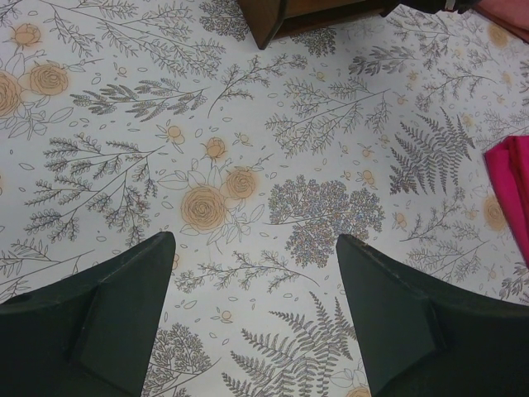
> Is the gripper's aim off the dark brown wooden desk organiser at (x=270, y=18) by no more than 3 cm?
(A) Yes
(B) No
A
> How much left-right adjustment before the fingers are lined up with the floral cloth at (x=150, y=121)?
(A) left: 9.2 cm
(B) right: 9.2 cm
A
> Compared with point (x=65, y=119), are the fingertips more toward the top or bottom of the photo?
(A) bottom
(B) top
A
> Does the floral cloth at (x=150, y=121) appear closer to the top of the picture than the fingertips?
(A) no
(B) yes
B
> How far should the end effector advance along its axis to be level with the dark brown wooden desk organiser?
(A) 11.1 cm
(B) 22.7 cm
B
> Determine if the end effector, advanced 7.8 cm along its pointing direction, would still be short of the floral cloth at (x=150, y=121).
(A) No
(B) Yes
B
